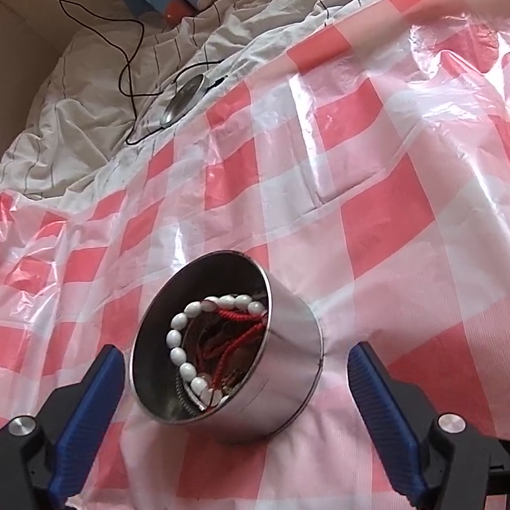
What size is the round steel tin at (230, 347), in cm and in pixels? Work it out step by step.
Actual size ~ 8.5 cm
Edges: (207, 430), (255, 261)
Apparent size = sqrt((255 - 207)**2 + (430 - 261)**2) = 176 px
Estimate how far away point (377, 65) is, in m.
0.26
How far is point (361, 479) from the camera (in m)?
0.13
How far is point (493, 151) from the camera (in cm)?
14.8
